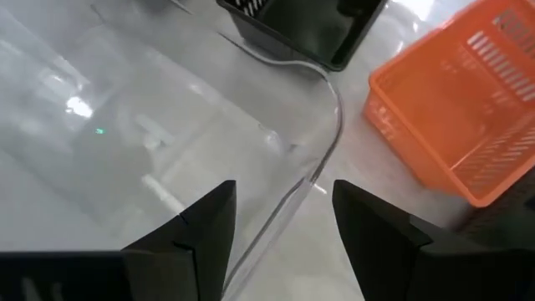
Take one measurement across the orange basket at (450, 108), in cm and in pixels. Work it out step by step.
True span ≈ 13.1 cm
Edges: (449, 21), (449, 192)
Span in the image = 192 - 21 = 171 px
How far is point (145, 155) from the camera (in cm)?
23.6
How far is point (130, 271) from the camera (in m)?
0.036
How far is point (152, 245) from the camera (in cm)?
6.0
